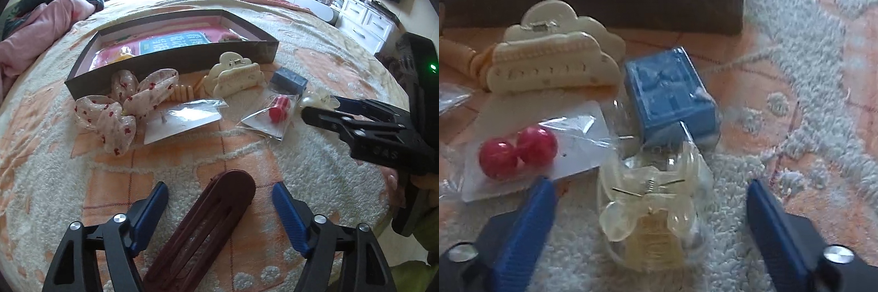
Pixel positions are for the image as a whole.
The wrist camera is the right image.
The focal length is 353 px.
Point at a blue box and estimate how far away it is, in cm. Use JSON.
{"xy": [670, 93], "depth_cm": 13.9}
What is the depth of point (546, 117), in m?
0.167
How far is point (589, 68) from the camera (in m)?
0.172
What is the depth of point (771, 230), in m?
0.088
